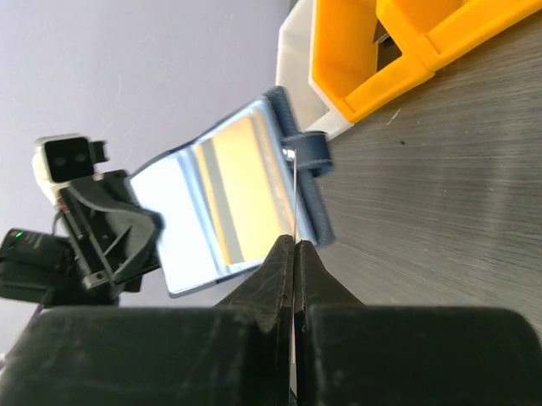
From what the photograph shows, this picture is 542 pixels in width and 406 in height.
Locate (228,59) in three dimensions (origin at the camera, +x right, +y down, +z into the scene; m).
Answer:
(-0.090, -0.307, 0.793)

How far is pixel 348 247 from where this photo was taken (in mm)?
420

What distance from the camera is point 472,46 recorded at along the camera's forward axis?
251 mm

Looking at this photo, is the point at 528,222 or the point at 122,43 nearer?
the point at 528,222

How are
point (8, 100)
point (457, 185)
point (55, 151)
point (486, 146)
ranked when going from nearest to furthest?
1. point (486, 146)
2. point (457, 185)
3. point (55, 151)
4. point (8, 100)

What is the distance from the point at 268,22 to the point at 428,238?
67.7 cm

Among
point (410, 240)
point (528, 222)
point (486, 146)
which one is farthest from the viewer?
point (410, 240)

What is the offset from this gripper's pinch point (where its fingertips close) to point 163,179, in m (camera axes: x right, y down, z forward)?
(-0.087, -0.034, 0.125)

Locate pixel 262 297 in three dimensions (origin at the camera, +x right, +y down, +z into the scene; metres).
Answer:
(-0.002, 0.022, 0.085)

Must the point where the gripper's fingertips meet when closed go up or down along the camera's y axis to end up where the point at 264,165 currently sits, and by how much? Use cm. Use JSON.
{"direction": "up", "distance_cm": 4.0}

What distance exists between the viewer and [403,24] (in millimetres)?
272

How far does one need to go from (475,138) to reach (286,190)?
0.16 meters

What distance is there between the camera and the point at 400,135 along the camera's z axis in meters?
0.36

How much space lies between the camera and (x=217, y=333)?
0.03 m

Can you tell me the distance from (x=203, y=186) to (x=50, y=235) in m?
0.23

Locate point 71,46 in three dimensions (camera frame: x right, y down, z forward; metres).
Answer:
(-0.366, -0.290, 0.705)

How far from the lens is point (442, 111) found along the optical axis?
1.011ft

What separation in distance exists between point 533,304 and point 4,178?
0.81m

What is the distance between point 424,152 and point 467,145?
0.155 ft

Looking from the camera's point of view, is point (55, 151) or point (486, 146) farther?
point (55, 151)

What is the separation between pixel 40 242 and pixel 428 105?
1.302 feet

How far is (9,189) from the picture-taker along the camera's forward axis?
0.70 m

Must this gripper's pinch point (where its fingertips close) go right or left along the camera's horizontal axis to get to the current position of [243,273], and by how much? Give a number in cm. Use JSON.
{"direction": "left", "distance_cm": 2.8}

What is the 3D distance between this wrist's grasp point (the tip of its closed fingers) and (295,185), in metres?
0.07

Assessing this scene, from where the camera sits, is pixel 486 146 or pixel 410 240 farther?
pixel 410 240

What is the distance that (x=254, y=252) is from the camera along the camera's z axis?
23.4 centimetres

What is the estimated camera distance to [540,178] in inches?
8.60
